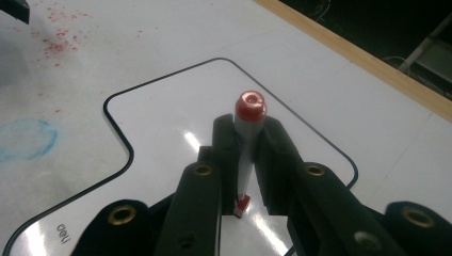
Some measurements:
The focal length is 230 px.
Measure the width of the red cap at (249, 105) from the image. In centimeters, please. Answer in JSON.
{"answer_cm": 1.1}
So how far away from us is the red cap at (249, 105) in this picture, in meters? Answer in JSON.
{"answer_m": 0.085}
